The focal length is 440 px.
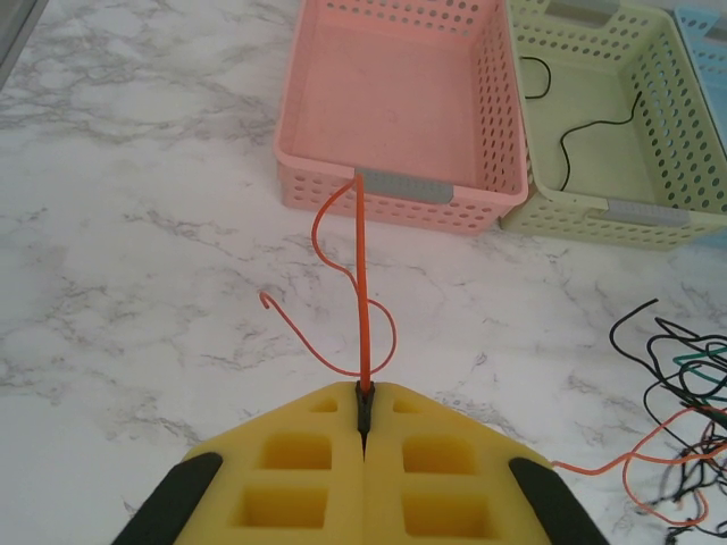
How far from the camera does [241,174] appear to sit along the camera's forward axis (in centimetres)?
42.1

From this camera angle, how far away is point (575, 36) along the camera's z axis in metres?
0.533

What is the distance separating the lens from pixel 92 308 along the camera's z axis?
1.142 feet

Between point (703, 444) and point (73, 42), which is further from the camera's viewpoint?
point (73, 42)

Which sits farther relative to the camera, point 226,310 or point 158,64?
point 158,64

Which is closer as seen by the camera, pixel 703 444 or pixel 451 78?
pixel 703 444

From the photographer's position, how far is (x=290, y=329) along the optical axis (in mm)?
367

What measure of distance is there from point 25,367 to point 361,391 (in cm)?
34.6

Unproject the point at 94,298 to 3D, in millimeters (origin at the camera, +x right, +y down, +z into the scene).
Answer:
(-213, 21, 351)

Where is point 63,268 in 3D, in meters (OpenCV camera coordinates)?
(-0.243, -0.002, 0.357)

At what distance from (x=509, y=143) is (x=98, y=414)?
0.401 metres

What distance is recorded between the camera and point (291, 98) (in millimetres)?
382

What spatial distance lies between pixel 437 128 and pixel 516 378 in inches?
10.66

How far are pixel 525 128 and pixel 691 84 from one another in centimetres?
23.3

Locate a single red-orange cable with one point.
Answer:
(361, 284)

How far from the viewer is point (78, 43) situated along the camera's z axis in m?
0.455

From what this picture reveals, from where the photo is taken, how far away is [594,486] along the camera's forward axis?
354mm

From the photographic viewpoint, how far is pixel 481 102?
485 millimetres
